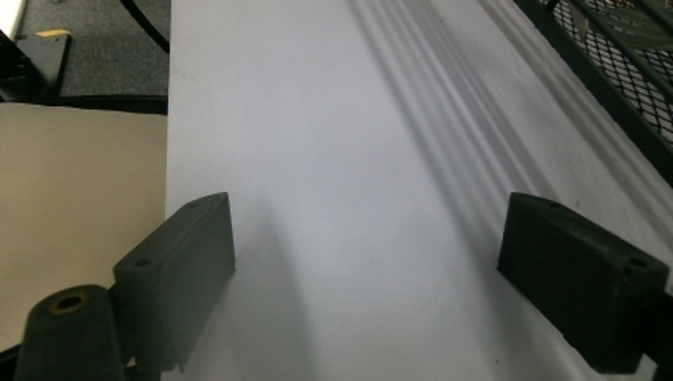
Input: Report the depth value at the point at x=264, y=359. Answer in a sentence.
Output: Seen from the camera, the point at x=264, y=359 lies at a depth of 9.0 cm.
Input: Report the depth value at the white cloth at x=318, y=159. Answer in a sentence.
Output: Seen from the camera, the white cloth at x=318, y=159 lies at a depth of 12.0 cm.
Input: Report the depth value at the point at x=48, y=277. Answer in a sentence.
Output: Seen from the camera, the point at x=48, y=277 lies at a depth of 18.3 cm.
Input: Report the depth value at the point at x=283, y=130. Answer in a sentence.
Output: Seen from the camera, the point at x=283, y=130 lies at a depth of 12.6 cm.
